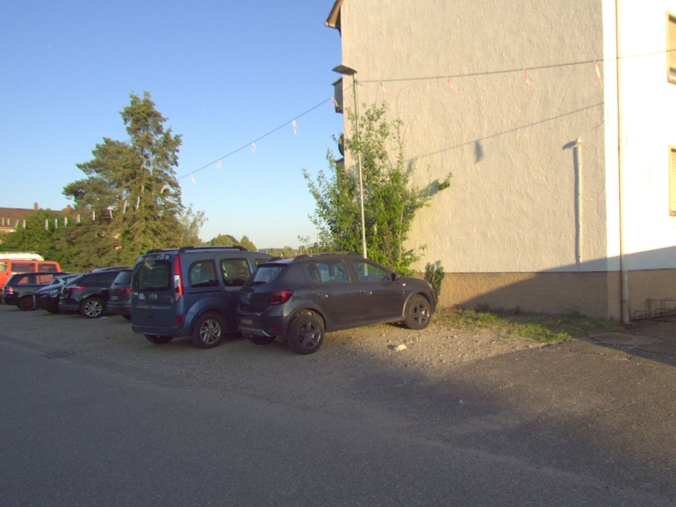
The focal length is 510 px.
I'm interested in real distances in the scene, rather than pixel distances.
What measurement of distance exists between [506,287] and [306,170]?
21.8 ft

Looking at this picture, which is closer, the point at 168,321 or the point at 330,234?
the point at 168,321

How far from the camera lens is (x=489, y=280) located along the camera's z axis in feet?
38.3

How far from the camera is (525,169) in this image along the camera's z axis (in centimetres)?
1066

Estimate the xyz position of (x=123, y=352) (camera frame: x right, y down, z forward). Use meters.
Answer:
(-3.95, 1.79, 9.90)

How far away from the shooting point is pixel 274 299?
27.5 feet

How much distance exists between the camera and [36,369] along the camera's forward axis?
869cm

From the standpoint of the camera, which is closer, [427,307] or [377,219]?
[427,307]

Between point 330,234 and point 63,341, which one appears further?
point 330,234

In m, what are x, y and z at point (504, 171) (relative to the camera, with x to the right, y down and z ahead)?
(3.76, -1.80, 11.17)

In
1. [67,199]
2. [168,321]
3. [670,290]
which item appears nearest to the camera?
[168,321]

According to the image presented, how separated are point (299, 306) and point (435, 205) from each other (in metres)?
6.35

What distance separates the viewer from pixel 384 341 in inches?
351

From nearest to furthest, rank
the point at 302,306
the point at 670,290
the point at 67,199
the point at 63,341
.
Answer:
the point at 302,306, the point at 670,290, the point at 63,341, the point at 67,199

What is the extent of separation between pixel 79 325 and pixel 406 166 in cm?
1016

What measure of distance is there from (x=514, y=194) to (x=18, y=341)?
11.7m

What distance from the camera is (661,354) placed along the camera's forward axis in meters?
6.15

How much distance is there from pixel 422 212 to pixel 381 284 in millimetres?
5059

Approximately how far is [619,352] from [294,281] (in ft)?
16.2

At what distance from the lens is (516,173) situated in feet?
35.7

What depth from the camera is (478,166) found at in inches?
467

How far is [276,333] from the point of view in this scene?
8.28 metres

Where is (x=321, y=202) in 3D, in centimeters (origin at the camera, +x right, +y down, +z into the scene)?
(-41, -131, 1373)
